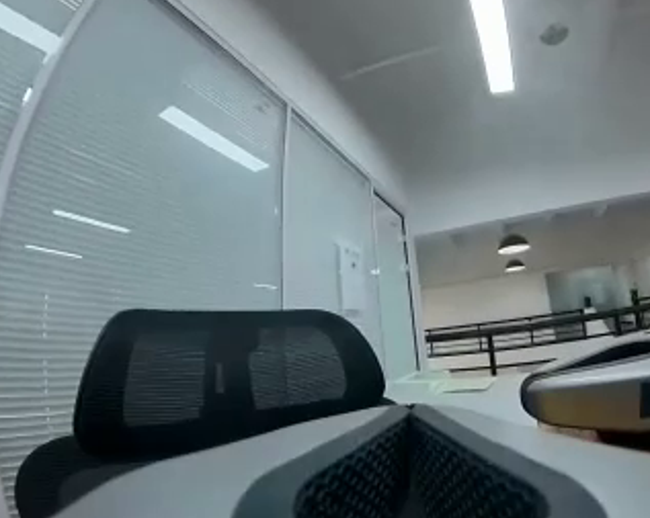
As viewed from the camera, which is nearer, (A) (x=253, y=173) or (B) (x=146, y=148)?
(B) (x=146, y=148)

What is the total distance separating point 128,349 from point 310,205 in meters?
1.499

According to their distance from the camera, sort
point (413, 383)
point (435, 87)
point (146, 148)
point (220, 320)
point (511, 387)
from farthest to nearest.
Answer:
1. point (435, 87)
2. point (413, 383)
3. point (511, 387)
4. point (146, 148)
5. point (220, 320)

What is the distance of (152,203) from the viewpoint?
97.8 cm

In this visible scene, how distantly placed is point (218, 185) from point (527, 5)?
106.64 inches

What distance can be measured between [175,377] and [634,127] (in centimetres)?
393.7

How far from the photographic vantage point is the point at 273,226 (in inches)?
57.31

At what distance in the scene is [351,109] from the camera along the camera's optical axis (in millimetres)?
2460

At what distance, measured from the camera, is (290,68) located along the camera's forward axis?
1.767 m

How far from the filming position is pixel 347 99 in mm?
2438

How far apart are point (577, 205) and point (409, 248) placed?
1810 millimetres

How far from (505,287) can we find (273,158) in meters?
3.615

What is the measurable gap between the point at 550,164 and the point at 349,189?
2.123 m

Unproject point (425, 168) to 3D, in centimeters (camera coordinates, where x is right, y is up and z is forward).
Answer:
(108.1, 101.6, 321.1)

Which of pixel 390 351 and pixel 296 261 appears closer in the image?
pixel 296 261

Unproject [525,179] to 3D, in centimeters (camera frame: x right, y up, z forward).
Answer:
(199.2, 83.6, 261.9)

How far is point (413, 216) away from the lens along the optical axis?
128.62 inches

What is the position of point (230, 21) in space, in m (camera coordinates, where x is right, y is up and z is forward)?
(-0.529, 1.162, 1.349)

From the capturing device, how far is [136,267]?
35.70 inches

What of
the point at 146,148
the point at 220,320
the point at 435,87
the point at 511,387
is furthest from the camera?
the point at 435,87

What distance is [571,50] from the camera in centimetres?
194.2

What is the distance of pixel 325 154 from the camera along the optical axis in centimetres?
200.0
